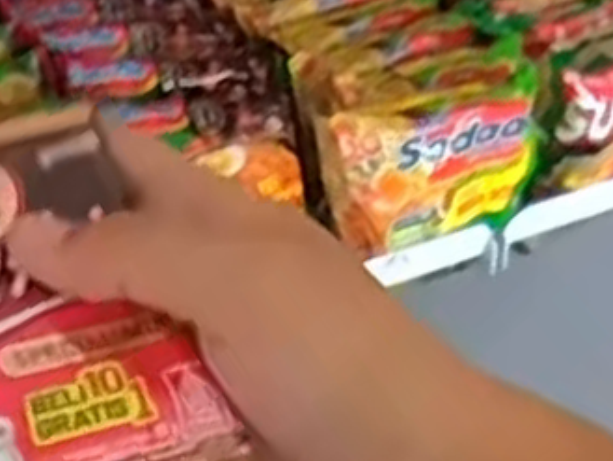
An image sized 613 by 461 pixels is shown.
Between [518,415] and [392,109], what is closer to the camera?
[518,415]

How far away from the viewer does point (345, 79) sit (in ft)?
2.489

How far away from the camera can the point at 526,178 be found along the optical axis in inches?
32.07

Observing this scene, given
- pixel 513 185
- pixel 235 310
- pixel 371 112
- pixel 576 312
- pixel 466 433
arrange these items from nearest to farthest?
pixel 235 310
pixel 466 433
pixel 371 112
pixel 513 185
pixel 576 312

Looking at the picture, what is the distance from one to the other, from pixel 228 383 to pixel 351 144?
1.514ft

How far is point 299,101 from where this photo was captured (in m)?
0.770

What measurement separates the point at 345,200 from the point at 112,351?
0.475 metres

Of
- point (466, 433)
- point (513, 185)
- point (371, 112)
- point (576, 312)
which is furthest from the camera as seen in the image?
point (576, 312)

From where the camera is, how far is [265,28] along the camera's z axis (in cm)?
79.7

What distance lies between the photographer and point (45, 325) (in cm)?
27.1

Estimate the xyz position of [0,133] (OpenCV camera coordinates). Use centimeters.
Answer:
(-7.6, -2.4, 30.7)

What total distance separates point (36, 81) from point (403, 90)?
0.726 feet

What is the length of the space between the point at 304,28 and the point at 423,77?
8.6cm

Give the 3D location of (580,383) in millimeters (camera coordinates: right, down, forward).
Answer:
(399, 223, 1913)

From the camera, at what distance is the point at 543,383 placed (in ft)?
6.269

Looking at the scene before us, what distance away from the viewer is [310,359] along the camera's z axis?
26.9cm

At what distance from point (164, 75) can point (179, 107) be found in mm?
36

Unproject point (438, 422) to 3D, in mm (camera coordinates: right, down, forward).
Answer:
(29, 43, 287)

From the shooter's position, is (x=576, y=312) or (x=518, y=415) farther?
(x=576, y=312)

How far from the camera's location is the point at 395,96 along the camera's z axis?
750 mm

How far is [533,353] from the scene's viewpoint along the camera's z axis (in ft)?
6.216

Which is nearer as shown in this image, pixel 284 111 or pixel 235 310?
pixel 235 310

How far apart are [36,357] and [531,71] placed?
0.559 m
